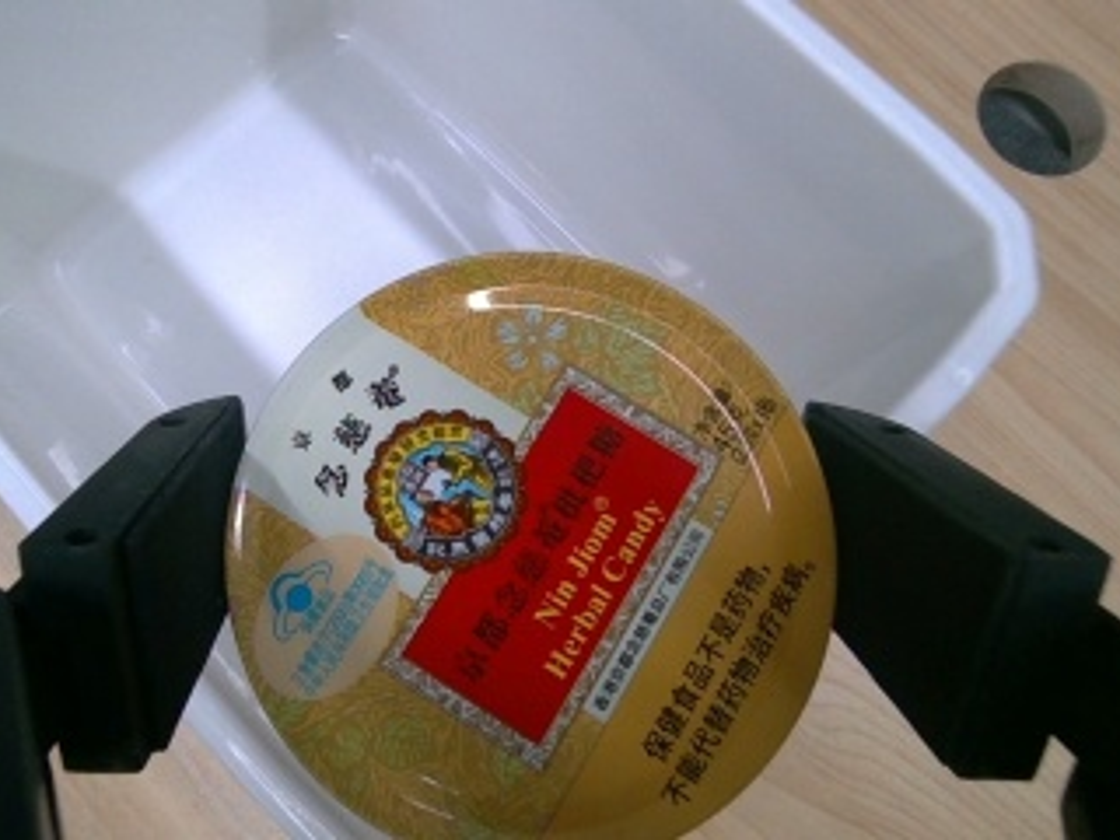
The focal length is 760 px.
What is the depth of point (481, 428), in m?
0.081
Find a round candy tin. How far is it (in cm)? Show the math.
Position in the image: (533, 537)
Opposite edges: (232, 546), (831, 546)
Span in the image = 831 - 232 = 599 px
True span ≈ 6.4 cm
Depth = focal length × true span / span in the image = 760 × 6.4 / 599 = 8.1 cm
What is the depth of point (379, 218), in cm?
28.1
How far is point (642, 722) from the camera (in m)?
0.079
